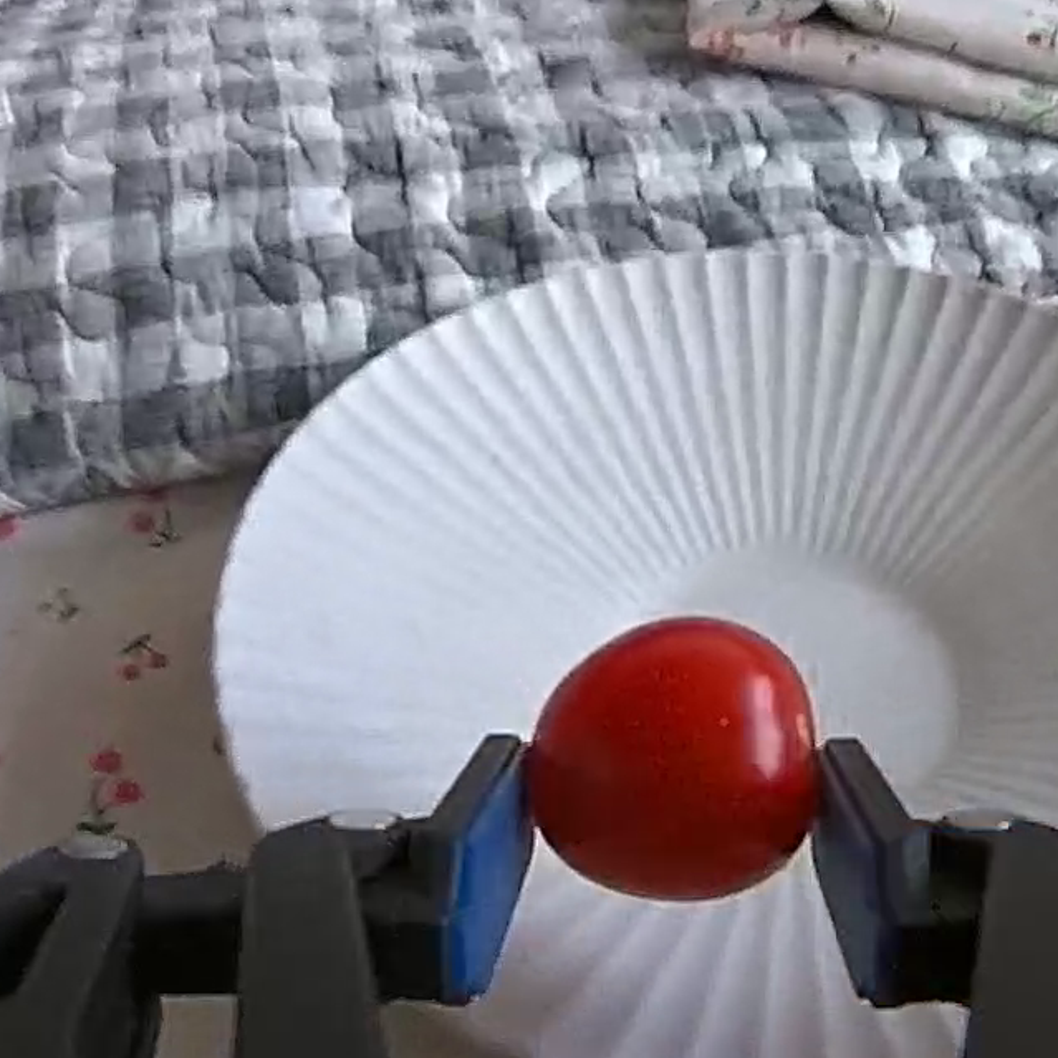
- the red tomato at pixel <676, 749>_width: 32 mm
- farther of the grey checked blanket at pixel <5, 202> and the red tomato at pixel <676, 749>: the grey checked blanket
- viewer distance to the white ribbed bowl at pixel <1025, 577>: 256 mm
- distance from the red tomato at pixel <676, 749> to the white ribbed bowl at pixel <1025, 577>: 147 mm
